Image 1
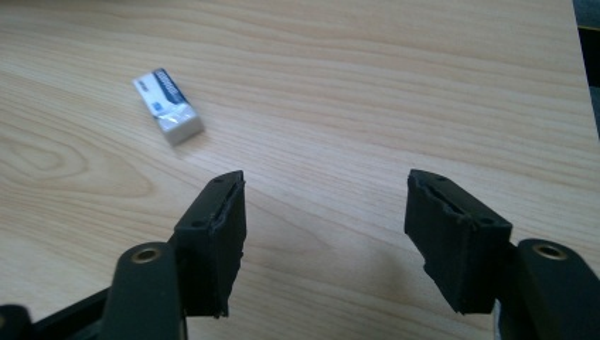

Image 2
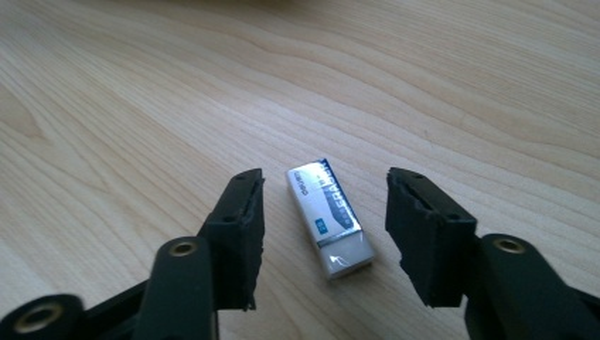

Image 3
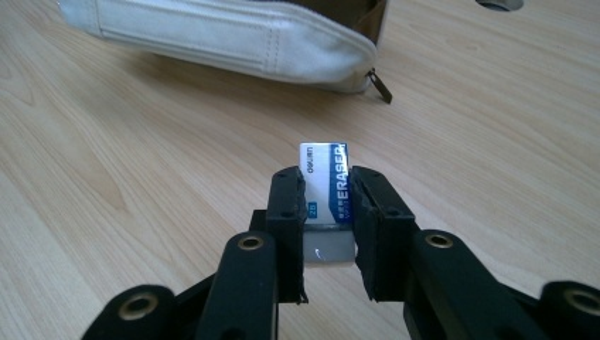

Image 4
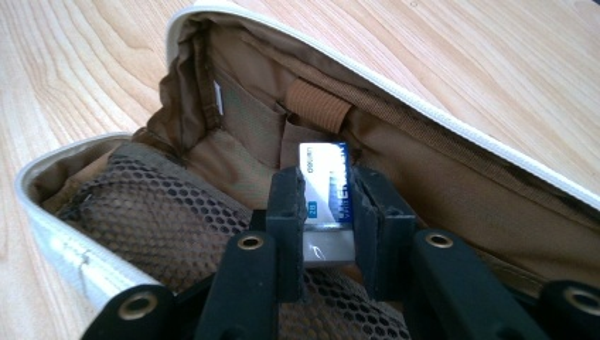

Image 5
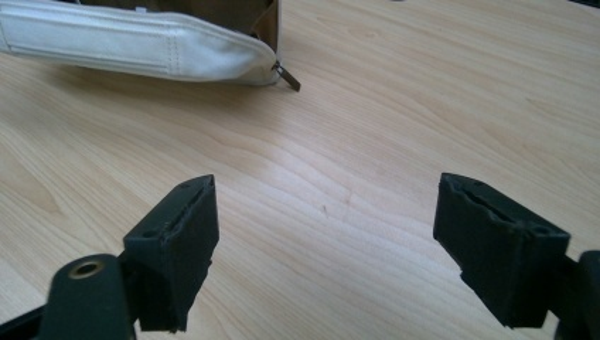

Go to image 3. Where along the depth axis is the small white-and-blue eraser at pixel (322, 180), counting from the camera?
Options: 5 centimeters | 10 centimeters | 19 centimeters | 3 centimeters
10 centimeters
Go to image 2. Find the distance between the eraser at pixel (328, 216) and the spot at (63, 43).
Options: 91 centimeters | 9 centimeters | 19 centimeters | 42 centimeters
19 centimeters
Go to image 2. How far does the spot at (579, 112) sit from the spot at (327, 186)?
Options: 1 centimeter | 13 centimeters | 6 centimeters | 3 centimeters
13 centimeters
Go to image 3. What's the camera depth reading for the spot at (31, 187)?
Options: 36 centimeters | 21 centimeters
21 centimeters
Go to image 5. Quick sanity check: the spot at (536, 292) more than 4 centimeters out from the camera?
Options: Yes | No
Yes
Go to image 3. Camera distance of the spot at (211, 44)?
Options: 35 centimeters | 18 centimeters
18 centimeters
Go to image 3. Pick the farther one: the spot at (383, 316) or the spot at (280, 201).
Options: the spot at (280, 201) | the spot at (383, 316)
the spot at (383, 316)
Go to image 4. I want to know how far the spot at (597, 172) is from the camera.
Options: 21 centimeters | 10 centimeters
21 centimeters
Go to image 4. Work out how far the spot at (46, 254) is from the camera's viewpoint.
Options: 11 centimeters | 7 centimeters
11 centimeters
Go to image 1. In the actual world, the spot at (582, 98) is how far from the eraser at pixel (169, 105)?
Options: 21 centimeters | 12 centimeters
21 centimeters
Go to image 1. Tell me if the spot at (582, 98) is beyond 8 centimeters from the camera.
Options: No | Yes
Yes
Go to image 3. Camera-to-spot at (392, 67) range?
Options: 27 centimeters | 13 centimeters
27 centimeters
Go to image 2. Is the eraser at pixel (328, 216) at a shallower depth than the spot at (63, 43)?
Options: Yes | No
Yes
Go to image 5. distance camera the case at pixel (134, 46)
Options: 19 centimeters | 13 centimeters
19 centimeters
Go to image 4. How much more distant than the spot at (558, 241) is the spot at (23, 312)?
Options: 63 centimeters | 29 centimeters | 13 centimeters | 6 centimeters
6 centimeters
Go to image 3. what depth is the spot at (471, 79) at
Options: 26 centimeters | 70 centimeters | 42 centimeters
26 centimeters
